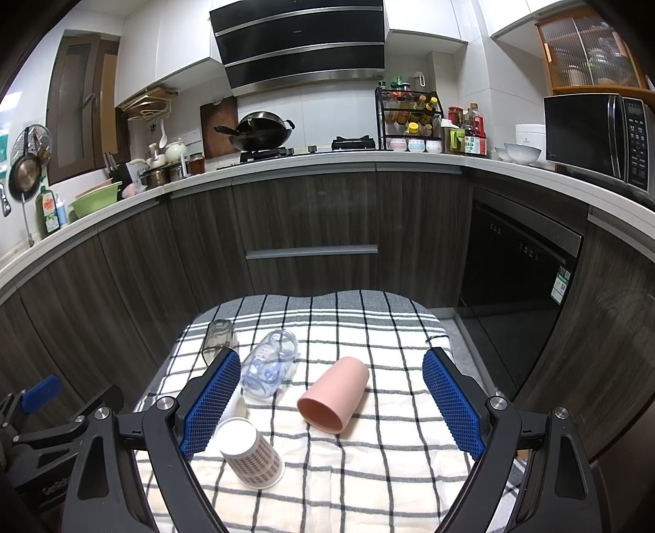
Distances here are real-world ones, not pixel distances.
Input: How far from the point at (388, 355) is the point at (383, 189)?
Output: Measured in 3D, the distance from the point at (383, 189) to the point at (388, 355) is 71.0 centimeters.
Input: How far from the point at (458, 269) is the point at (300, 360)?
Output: Measured in 3D, the distance from the point at (300, 360) to the point at (458, 269) is 92.6 centimeters.
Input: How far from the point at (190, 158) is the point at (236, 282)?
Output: Measured in 3D, the distance from the point at (236, 282) to the point at (190, 158) is 88.4 centimeters.
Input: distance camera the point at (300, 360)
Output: The distance between the lens and the point at (300, 360) is 45.7 centimeters.
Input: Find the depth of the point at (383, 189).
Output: Measured from the camera, the point at (383, 189) is 94.2 centimeters away.
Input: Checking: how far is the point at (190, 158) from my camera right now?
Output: In this image, the depth of the point at (190, 158) is roughly 126.8 centimeters.
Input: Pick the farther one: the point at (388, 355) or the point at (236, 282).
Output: Of the two, the point at (388, 355) and the point at (236, 282), the farther is the point at (236, 282).
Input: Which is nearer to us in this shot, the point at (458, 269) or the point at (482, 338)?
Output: Weighing the point at (458, 269) against the point at (482, 338) for camera distance, the nearer is the point at (482, 338).
